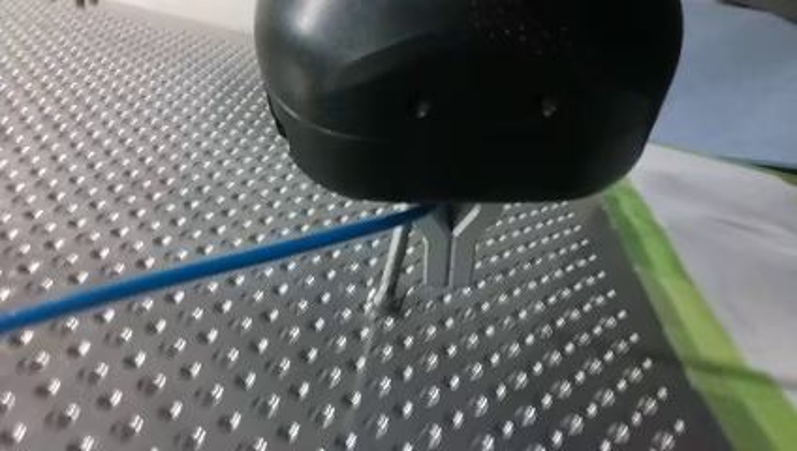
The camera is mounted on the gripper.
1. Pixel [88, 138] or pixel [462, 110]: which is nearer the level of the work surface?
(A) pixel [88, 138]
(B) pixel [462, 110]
A
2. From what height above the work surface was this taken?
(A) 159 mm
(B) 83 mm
A
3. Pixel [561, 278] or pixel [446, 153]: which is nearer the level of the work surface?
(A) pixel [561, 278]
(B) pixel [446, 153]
A
